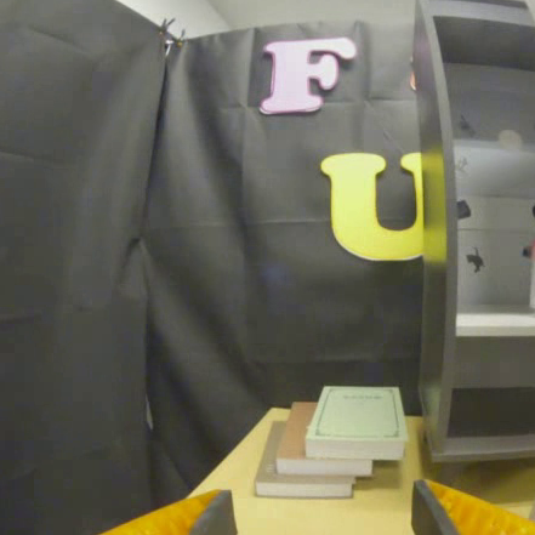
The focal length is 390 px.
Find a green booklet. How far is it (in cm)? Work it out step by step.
Position in the image: (359, 414)
Edge pixels: (311, 422), (406, 424)
Apparent span = √((406 - 311)² + (424 - 422)²) = 95 px
Real span ≈ 17.8 cm
Distance = focal length · real span / apparent span = 390 · 17.8 / 95 = 73.1 cm
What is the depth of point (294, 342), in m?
1.011
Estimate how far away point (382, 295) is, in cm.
96.2
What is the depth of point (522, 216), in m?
0.757
